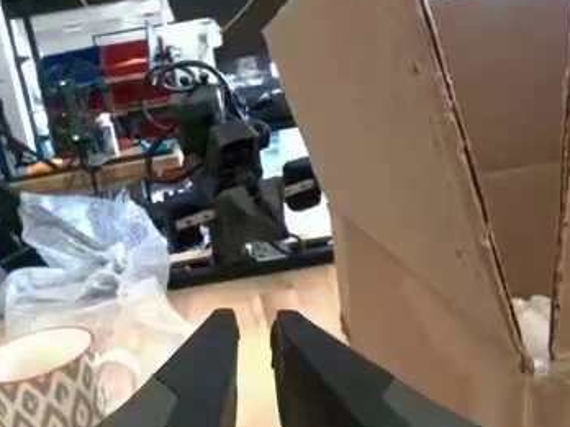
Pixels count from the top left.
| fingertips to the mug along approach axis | 172mm |
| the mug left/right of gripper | Left |
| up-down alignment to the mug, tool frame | 125mm down |
